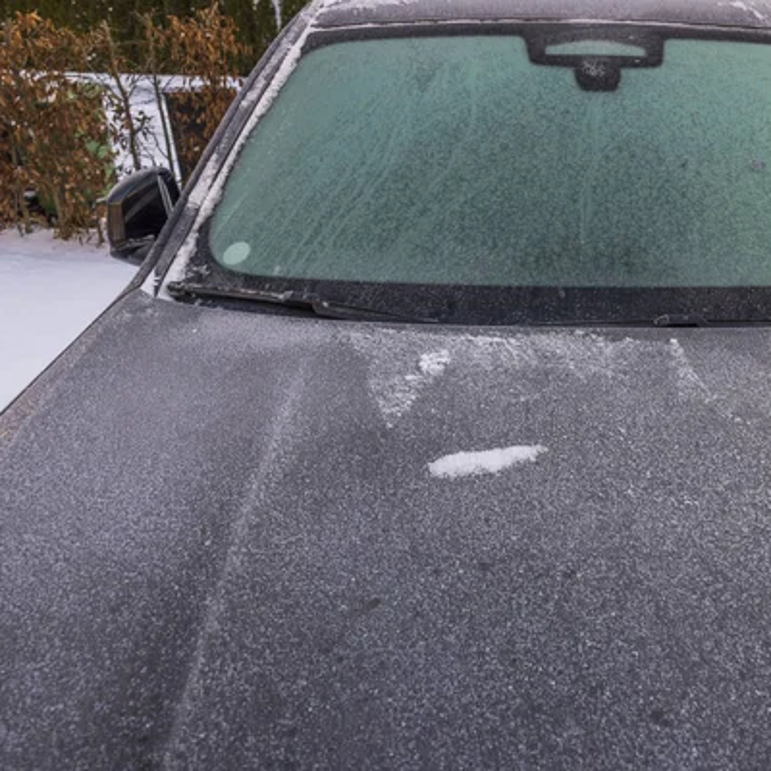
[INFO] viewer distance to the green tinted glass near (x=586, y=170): 2.22 m
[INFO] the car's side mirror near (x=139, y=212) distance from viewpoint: 2.38 m
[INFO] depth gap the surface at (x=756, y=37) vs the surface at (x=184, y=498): 0.73 m
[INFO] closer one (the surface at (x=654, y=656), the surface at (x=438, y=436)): the surface at (x=654, y=656)
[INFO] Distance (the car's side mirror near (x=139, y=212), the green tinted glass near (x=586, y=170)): 0.82 m
